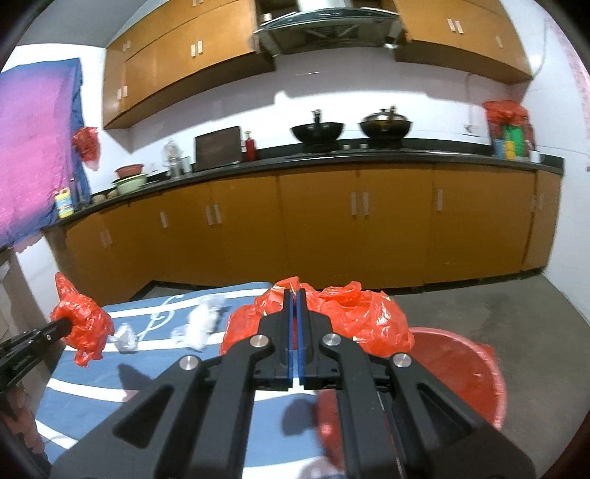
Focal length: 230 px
Depth reading at the point at 117,250? I need it in inches. A rough figure will do. -> about 48 inches
What's farther from the viewpoint: the point at 481,258 or the point at 476,162? -> the point at 481,258
nearer the camera? the point at 212,198 or the point at 188,102 -> the point at 212,198
How much distance separates the camera from the point at 296,294? I need it in inches. A rough figure will do. -> about 5 inches
